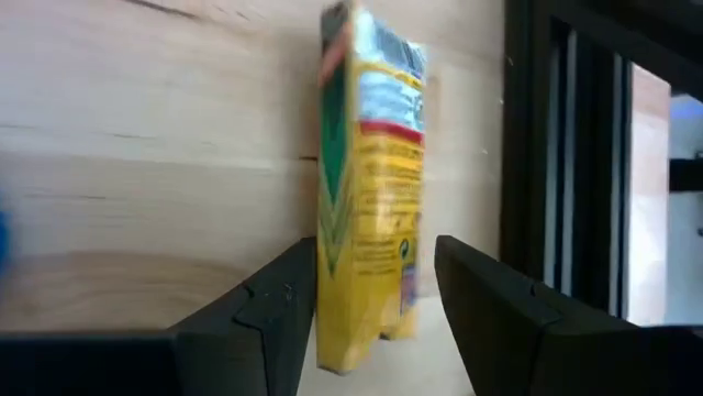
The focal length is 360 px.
Prompt: Of pixel (446, 221) and pixel (335, 196), which has the smaller depth?
A: pixel (335, 196) B: pixel (446, 221)
Response: A

Prompt: When you look at this photo, can you tell me which of the two, pixel (37, 42) or pixel (516, 58), is positioned farther away from the camera that took it?
A: pixel (37, 42) B: pixel (516, 58)
Response: B

Prompt: Looking at this photo, would you say pixel (42, 215) is nearer to the camera than pixel (457, 187)?
A: Yes B: No
Response: A

Prompt: Say the depth of pixel (336, 205).
A: 17.8 centimeters B: 4.8 centimeters C: 9.2 centimeters D: 34.5 centimeters
Response: C

Prompt: I need the actual distance from pixel (457, 187) to pixel (42, 215), not the on-screen one.
A: 30.8 centimeters B: 12.8 centimeters C: 8.3 centimeters D: 19.9 centimeters
Response: B

Prompt: Please give distance of pixel (336, 205) from pixel (516, 58).
A: 11.5 centimeters B: 21.7 centimeters
Response: A

